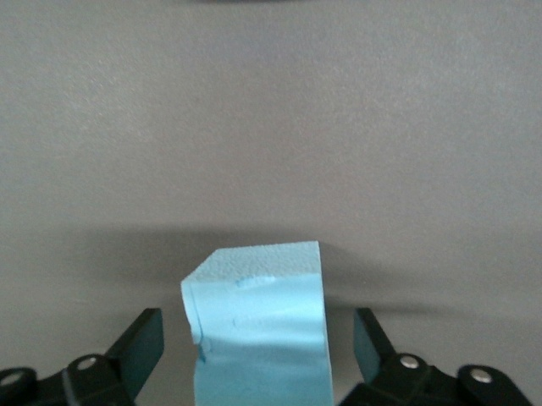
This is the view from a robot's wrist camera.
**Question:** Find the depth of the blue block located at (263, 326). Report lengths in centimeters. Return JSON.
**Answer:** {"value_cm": 12.8}

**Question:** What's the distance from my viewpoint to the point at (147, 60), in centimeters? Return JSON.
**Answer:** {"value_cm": 18.8}

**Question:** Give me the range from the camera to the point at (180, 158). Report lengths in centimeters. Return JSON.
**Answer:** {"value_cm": 19.3}

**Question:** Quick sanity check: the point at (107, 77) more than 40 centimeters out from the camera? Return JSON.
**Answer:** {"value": false}

